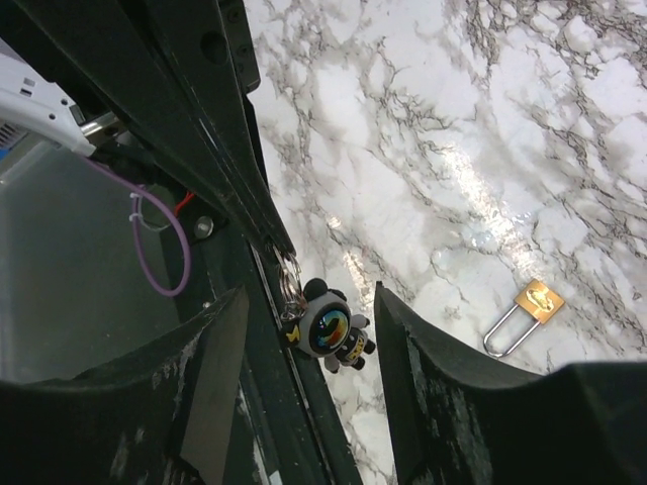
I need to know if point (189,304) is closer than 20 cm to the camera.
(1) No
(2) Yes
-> 1
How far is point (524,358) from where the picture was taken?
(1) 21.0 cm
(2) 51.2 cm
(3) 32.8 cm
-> 3
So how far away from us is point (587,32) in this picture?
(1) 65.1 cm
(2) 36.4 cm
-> 2
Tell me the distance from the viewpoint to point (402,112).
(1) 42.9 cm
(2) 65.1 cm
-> 1
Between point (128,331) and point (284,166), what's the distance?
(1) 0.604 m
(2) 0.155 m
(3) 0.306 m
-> 3
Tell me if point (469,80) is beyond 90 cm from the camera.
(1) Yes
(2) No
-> 2
